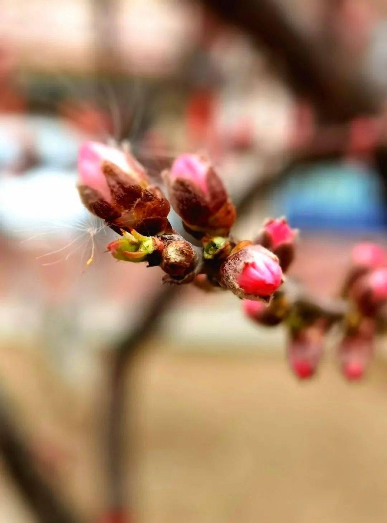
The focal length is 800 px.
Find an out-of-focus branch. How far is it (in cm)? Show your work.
Position in the image: (118, 386)
Endpoints: (112, 507), (163, 285)
Span in pixels = √((163 − 112)² + (507 − 285)²) = 228 px
Actual span ≈ 9.0 cm
Distance = focal length × actual span / span in pixels = 800 × 9.0 / 228 = 31.6 cm
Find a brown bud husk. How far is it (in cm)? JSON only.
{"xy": [128, 203], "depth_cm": 8.2}
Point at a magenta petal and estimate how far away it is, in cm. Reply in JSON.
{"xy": [94, 164], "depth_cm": 8.7}
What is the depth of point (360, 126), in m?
0.250
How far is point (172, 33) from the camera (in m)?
0.364
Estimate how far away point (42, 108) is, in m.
0.222
